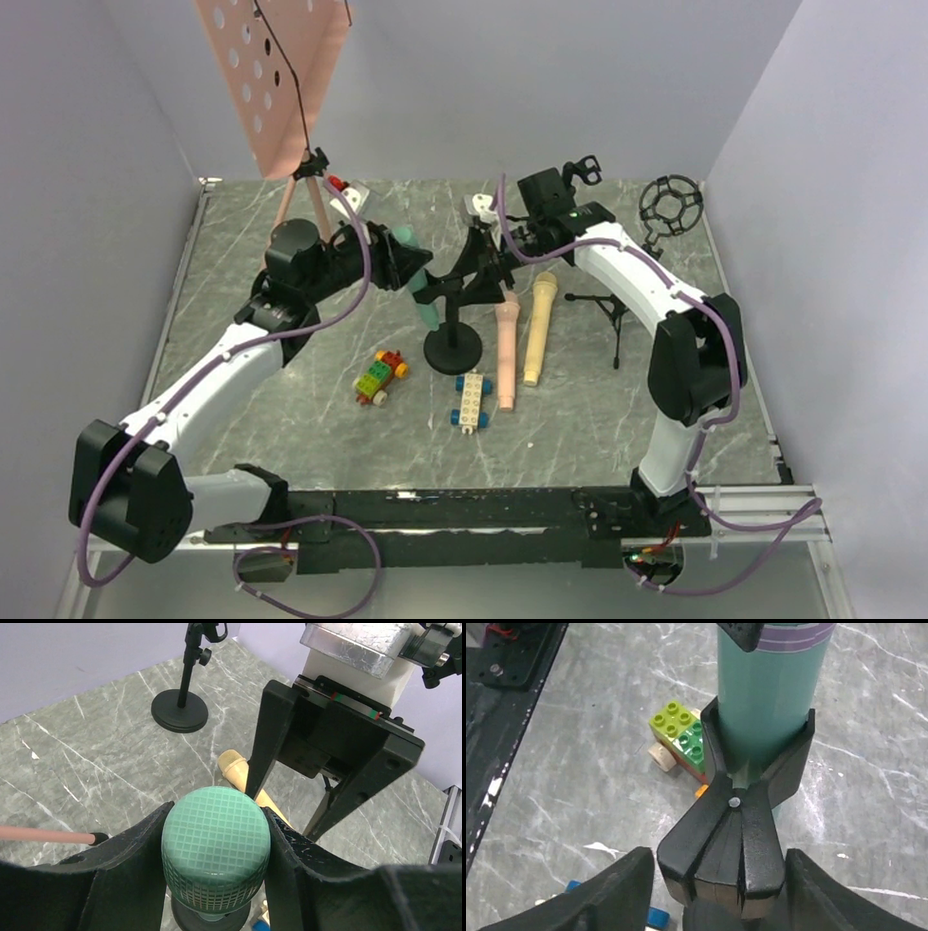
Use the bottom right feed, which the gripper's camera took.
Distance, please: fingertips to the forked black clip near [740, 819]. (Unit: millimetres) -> 23
